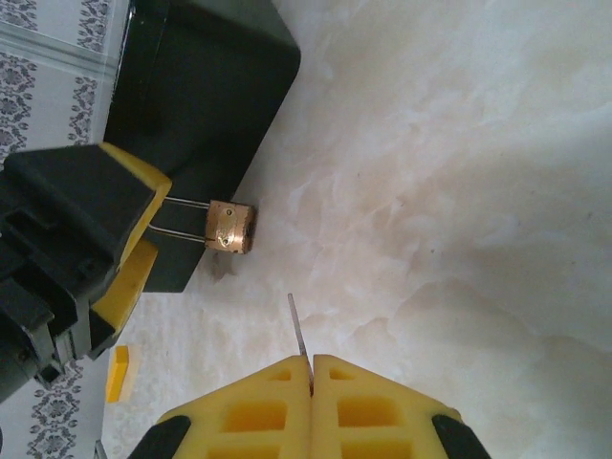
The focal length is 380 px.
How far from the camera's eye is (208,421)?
0.062 metres

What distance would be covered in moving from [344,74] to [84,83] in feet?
2.569

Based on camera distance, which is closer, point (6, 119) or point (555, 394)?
point (555, 394)

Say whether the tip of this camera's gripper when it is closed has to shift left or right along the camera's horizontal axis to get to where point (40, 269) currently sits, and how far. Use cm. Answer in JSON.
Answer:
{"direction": "left", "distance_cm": 9.9}

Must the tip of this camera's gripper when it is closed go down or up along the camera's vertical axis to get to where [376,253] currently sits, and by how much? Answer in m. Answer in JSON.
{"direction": "up", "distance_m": 0.028}

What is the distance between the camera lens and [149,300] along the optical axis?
17.75 inches

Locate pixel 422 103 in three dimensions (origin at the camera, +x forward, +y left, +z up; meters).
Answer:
(0.131, -0.041, 0.045)

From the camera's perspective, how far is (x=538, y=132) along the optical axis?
97mm

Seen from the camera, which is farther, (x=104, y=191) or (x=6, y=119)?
(x=6, y=119)

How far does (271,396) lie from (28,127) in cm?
83.7

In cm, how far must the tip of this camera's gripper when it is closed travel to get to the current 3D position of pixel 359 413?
2.4

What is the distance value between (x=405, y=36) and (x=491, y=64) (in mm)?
43

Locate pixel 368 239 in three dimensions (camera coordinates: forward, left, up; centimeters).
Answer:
(14.6, -2.4, -0.2)

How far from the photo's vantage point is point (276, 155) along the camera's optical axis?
0.711 feet

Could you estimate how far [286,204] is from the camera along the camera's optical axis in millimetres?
202

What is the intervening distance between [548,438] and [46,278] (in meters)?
0.167

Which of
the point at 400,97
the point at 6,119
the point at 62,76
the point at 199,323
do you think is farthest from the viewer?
the point at 62,76

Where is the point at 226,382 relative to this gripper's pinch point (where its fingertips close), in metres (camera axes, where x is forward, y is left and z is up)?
(0.148, 0.052, -0.061)

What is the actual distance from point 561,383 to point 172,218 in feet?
0.767

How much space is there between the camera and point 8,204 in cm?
14.3

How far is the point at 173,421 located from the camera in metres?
0.062

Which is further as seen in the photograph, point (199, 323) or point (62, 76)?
point (62, 76)

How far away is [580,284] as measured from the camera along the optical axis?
0.086m

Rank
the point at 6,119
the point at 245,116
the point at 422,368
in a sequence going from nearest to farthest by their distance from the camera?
the point at 422,368 < the point at 245,116 < the point at 6,119

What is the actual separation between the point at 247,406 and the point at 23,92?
0.863m

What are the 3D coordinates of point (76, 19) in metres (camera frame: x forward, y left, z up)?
(0.656, 0.404, 0.377)

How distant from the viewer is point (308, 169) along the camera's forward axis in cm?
18.8
